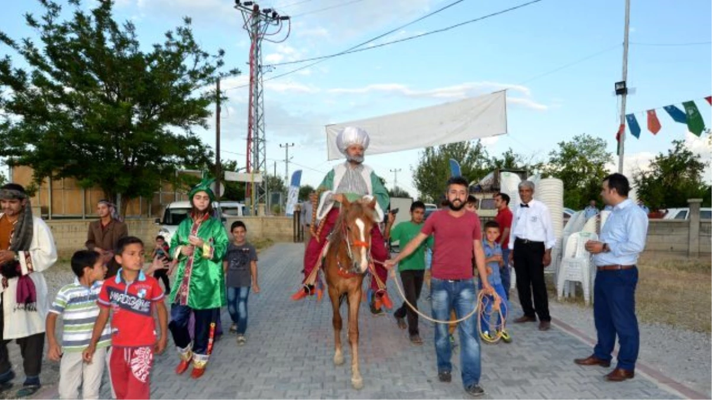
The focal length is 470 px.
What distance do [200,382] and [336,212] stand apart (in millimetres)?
2273

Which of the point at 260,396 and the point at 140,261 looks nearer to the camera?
the point at 140,261

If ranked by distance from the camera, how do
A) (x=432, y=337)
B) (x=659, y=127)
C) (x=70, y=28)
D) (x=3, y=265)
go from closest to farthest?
(x=3, y=265) → (x=432, y=337) → (x=659, y=127) → (x=70, y=28)

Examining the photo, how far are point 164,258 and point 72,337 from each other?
1052 mm

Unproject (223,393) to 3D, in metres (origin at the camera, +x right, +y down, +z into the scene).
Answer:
(-1.25, 1.84, 4.46)

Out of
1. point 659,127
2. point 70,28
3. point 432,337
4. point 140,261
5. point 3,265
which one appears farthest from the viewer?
point 70,28

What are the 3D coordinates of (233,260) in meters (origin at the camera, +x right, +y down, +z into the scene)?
(-1.66, 0.82, 6.40)

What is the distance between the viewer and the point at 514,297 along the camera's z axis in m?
9.40

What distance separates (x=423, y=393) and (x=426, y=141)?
20.3 ft

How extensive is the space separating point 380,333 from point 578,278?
4339 mm

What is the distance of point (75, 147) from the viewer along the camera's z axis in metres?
15.4

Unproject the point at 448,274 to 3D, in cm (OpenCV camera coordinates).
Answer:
(89, 71, 454)

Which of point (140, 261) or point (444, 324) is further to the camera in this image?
point (444, 324)

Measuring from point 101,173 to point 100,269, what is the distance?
43.8 ft

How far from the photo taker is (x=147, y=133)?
51.5 feet

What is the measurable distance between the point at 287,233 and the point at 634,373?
819 inches

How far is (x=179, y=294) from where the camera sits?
15.8 ft

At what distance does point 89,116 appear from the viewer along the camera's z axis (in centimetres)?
1450

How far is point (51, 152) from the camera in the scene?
14.7 metres

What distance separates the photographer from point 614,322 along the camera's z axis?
187 inches

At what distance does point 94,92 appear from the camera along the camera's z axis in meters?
15.2

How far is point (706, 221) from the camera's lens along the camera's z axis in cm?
1593

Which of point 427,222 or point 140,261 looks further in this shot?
point 427,222
